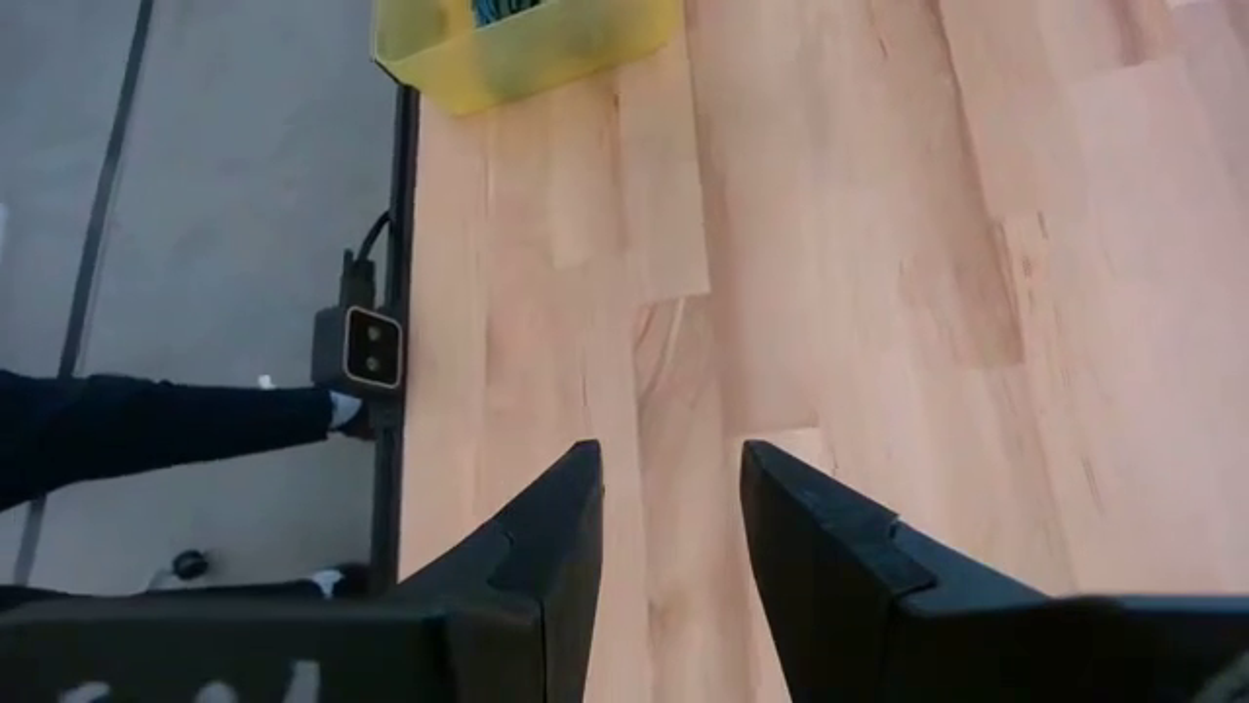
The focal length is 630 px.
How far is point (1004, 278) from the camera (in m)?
0.298
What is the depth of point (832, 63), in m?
0.355
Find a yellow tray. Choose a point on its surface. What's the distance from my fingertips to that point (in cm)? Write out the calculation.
Where the fingertips would meet: at (680, 464), depth ~ 10.9 cm
Yellow tray: at (471, 65), depth ~ 39.0 cm
Forward = object depth - fingertip depth = 39.0 - 10.9 = 28.1 cm
Right of the fingertips ~ -10.2 cm
Down from the fingertips ~ -19.9 cm
Total distance = sqrt(forward**2 + right**2 + down**2) = sqrt(28.1**2 + (-10.2)**2 + (-19.9)**2) = 35.9 cm
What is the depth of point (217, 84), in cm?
191.4
